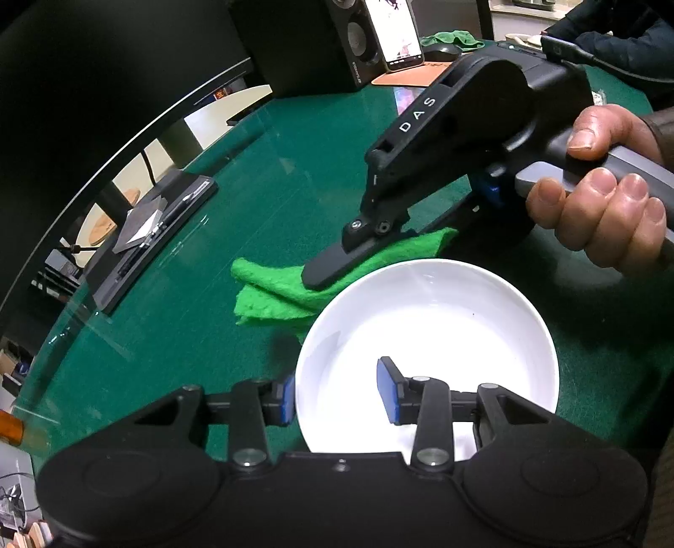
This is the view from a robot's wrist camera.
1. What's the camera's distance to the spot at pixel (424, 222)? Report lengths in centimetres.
23.6 centimetres.
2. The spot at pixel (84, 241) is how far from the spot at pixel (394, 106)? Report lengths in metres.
0.799 metres.
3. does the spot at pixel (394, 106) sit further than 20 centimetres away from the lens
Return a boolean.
True
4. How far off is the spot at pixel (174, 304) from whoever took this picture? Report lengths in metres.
0.272 metres.
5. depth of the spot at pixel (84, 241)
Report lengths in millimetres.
611 millimetres.
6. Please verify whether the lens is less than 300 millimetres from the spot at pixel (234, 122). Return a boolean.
False
